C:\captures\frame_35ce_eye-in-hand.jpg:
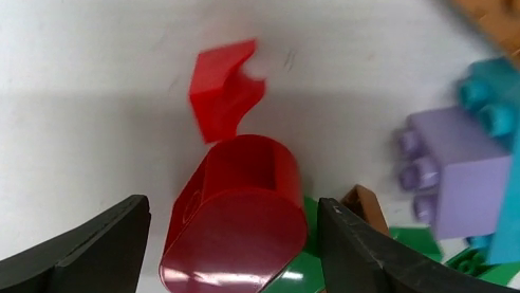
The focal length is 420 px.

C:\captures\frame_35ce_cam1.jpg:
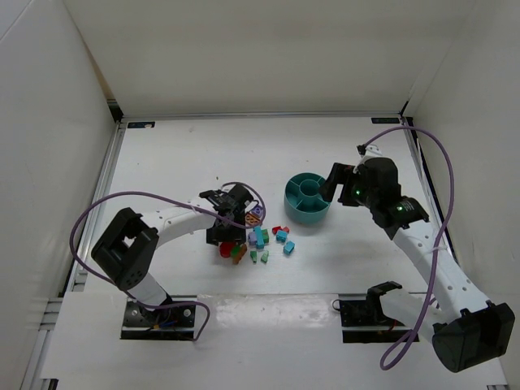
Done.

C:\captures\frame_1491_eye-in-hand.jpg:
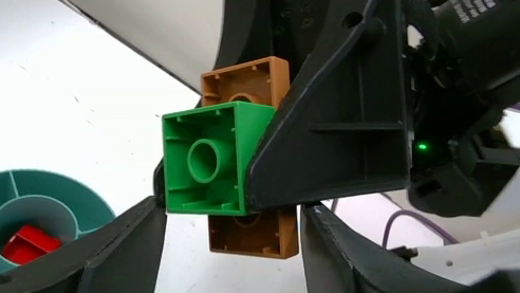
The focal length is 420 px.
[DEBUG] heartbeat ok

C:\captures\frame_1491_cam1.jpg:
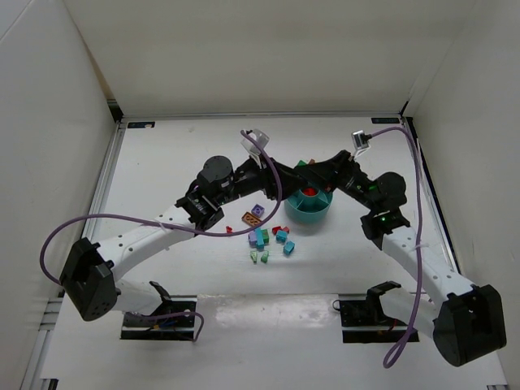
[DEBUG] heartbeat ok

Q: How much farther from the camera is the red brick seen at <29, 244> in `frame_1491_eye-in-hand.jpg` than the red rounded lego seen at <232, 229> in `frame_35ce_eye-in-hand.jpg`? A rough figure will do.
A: 21 centimetres
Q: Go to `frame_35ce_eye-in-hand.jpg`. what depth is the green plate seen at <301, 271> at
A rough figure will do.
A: Approx. 14 centimetres
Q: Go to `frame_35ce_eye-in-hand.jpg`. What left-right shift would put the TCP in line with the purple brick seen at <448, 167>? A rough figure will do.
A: 7 centimetres right
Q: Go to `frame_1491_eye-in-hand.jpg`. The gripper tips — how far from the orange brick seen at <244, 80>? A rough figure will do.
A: Approx. 4 centimetres
